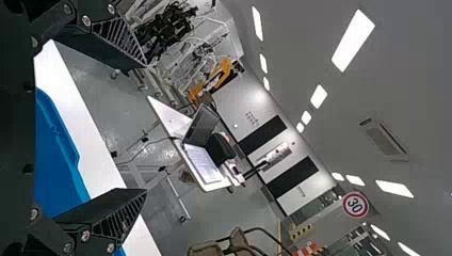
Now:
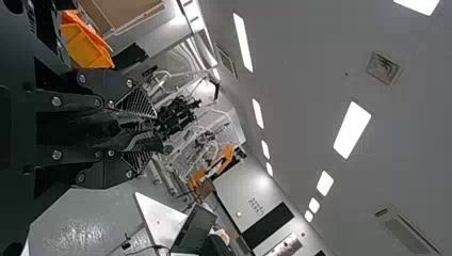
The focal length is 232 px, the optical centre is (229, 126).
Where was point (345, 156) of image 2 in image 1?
[342, 70]
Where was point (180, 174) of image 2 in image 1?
[179, 87]
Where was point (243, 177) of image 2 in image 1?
[240, 92]
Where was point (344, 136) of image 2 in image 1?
[344, 48]
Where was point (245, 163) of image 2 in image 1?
[243, 78]
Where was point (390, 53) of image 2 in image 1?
out of view
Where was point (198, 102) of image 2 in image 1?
[195, 10]
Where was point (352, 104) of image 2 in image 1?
[357, 12]
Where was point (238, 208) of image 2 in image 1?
[235, 120]
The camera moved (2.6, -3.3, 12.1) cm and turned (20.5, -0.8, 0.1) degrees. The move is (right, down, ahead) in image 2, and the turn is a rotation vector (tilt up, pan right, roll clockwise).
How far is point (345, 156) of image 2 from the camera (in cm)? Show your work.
In image 1: (342, 70)
Lens distortion: small
Corrected for the turn = (342, 70) rotated by (-20.5, 0.8, -0.1) degrees = (344, 154)
Disparity in y = 154 - 156 = -2 px, too small to triangulate
Depth by eye ~ 340.8 cm
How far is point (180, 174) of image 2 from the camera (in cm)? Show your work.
In image 1: (179, 87)
Lens distortion: small
Corrected for the turn = (179, 87) rotated by (-20.5, 0.8, -0.1) degrees = (182, 171)
Disparity in y = 171 - 174 = -3 px, too small to triangulate
Depth by eye ~ 557.6 cm
